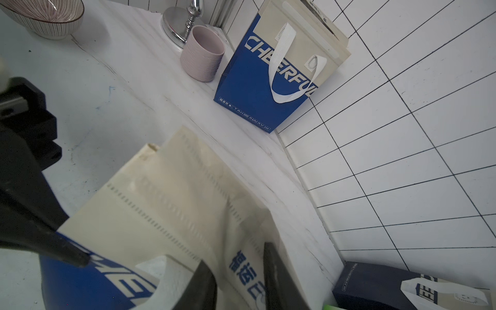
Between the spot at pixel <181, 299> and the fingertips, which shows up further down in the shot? the spot at pixel <181, 299>
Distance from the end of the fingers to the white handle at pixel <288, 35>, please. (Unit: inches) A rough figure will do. 15 in
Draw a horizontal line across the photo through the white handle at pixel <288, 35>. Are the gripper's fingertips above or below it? below
